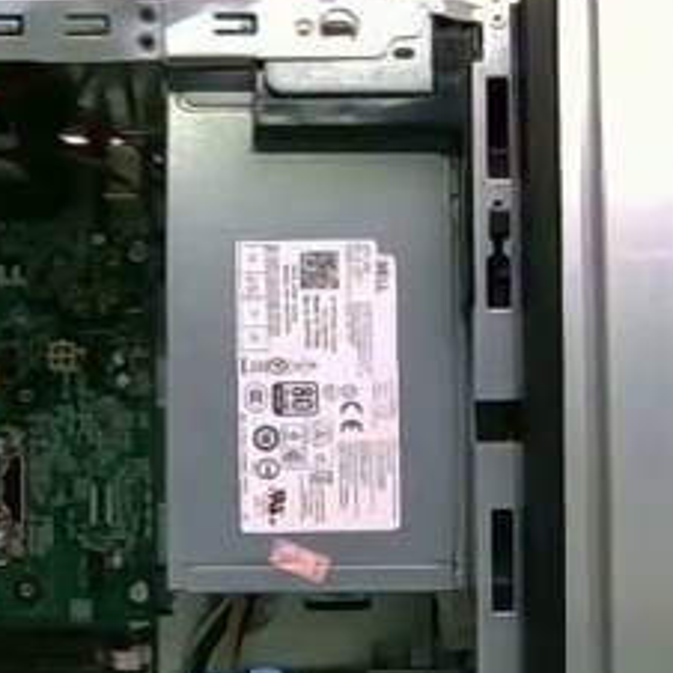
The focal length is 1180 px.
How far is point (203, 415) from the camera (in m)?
0.312
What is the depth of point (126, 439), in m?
0.455
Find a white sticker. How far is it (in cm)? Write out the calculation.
Position in the image: (320, 379)
Edges: (315, 239), (321, 531)
Apparent size = √((321 - 315)² + (531 - 239)²) = 292 px
Real size ≈ 7.7 cm
Distance from the camera = focal length · real size / apparent size = 1180 · 7.7 / 292 = 31.1 cm
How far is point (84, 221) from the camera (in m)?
0.453
